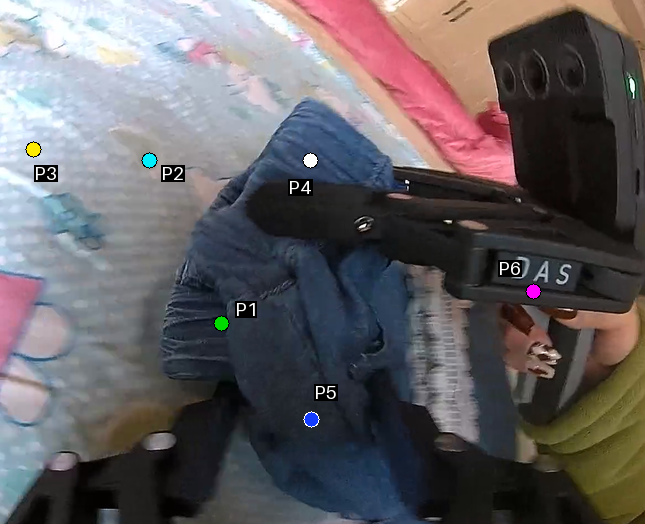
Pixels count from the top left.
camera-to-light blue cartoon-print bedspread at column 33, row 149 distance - 3.8 inches
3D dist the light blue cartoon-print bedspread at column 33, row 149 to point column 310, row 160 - 4.5 inches
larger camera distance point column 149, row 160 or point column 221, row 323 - point column 149, row 160
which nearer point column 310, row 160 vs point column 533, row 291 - point column 533, row 291
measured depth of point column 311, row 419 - 3.7 inches
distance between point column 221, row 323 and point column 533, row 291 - 3.5 inches
